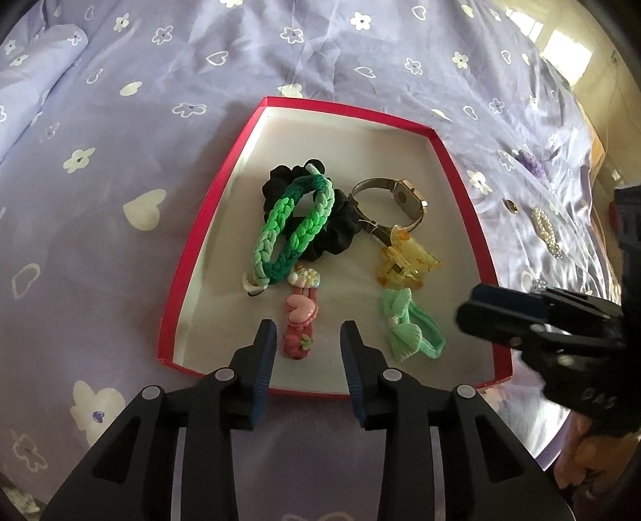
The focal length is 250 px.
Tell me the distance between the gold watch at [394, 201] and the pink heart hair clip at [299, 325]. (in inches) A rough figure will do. About 6 in.
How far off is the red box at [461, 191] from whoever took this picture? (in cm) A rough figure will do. About 21 cm.
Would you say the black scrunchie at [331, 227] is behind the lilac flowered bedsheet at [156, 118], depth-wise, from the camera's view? No.
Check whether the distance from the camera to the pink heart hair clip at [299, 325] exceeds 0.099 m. Yes.
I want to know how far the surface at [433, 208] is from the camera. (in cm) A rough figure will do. About 22 cm.
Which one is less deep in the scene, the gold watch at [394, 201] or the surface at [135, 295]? The surface at [135, 295].
